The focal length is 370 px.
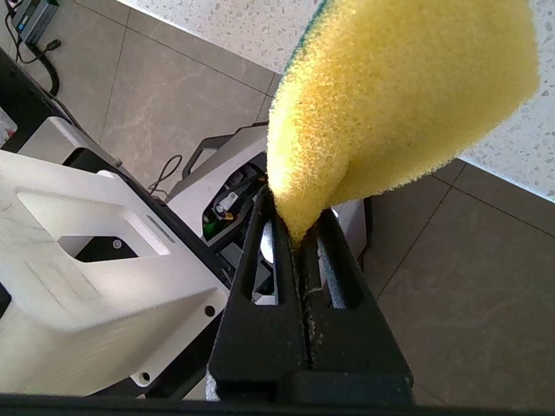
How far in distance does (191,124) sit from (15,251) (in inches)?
52.34

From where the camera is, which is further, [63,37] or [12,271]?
[63,37]

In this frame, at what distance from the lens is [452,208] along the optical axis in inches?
43.73

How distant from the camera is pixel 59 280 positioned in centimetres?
18.0

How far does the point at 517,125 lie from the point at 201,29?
9.71 inches

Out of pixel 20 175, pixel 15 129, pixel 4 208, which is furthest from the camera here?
pixel 15 129

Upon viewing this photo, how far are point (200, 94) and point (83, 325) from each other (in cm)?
133.3

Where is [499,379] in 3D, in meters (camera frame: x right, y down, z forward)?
(0.668, 0.521, 1.153)

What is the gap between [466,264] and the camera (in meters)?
1.127

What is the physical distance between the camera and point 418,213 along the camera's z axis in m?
1.147

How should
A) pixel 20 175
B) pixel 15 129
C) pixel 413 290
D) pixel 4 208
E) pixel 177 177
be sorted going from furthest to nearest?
1. pixel 177 177
2. pixel 413 290
3. pixel 15 129
4. pixel 20 175
5. pixel 4 208

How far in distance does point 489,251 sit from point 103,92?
62.91 inches

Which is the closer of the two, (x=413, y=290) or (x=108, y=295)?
(x=108, y=295)

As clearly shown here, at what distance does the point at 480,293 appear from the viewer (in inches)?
44.43

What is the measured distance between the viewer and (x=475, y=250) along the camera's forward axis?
111.1 centimetres

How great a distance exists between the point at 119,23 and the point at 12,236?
160.2 cm

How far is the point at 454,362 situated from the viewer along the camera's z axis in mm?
1188

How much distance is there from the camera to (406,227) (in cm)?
116.9

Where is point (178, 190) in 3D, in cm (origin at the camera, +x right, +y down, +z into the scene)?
(-33.7, -5.9, 123.5)

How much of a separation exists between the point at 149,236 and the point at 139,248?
0.086 feet

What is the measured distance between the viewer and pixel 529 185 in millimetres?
251

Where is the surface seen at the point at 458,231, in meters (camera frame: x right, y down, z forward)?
(0.526, 0.070, 1.118)
